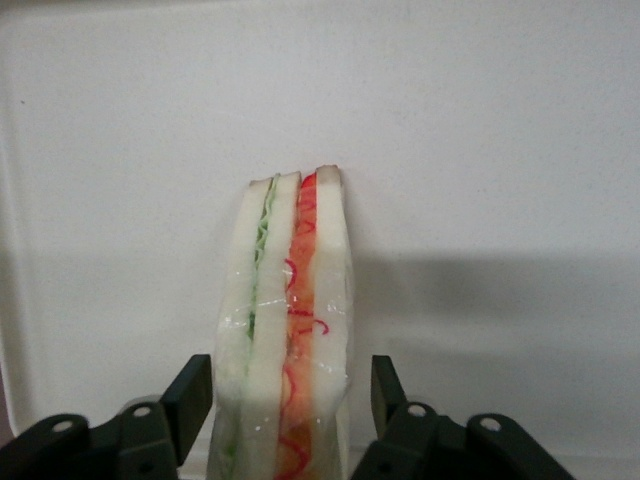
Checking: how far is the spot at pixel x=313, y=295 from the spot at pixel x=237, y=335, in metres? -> Approx. 0.032 metres
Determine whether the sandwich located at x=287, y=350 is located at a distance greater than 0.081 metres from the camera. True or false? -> True
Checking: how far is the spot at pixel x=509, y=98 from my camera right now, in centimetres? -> Approx. 18.3 centimetres
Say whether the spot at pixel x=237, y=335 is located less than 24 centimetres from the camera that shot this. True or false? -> True
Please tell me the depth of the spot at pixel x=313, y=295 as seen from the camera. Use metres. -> Approx. 0.153 metres
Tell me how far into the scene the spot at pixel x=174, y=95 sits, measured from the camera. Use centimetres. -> Approx. 20.1 centimetres
